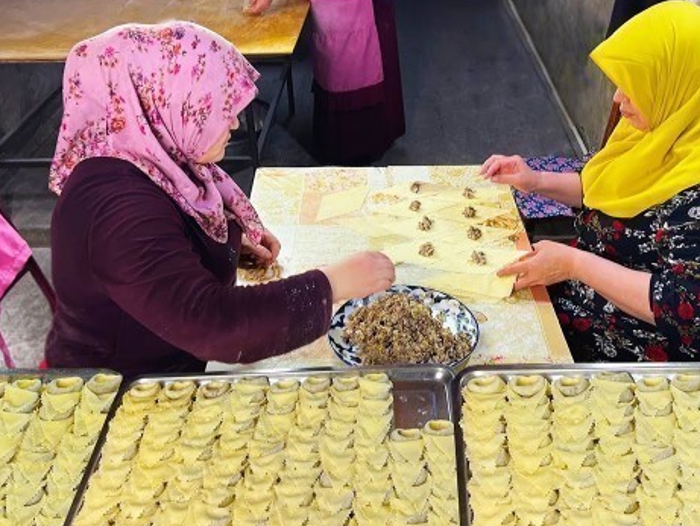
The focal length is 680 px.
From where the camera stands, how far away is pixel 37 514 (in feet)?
4.13

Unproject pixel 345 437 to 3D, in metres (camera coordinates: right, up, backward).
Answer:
(-0.01, -0.35, -1.36)

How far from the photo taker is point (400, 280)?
1930 mm

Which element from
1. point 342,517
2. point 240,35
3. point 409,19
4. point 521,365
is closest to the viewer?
point 342,517

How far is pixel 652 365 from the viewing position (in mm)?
1440

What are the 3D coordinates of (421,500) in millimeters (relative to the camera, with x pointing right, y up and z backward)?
(131, -434, -1237)

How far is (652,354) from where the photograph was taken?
6.30ft

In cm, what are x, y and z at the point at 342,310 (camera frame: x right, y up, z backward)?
(-2, -12, -176)

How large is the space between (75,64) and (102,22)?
2462 millimetres

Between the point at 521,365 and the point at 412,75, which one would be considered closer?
the point at 521,365

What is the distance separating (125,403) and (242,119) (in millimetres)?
2523

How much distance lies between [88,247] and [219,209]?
0.37 metres

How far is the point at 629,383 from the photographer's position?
1404 mm

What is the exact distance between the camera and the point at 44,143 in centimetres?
489

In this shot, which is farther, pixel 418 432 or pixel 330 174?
pixel 330 174

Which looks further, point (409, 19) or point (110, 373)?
point (409, 19)

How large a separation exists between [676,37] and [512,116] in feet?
11.4

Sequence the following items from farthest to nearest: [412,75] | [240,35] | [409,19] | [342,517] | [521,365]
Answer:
[409,19]
[412,75]
[240,35]
[521,365]
[342,517]

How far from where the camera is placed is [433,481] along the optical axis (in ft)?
4.16

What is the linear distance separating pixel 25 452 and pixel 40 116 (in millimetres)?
4092

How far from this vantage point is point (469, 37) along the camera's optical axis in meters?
6.51

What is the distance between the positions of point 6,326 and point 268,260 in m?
2.02

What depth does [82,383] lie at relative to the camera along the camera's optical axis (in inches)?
58.4
